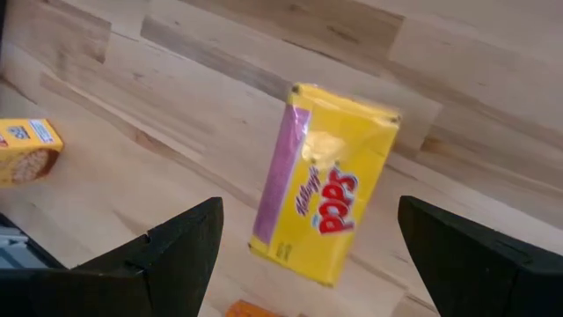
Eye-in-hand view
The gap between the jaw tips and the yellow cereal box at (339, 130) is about 0.031 meters.
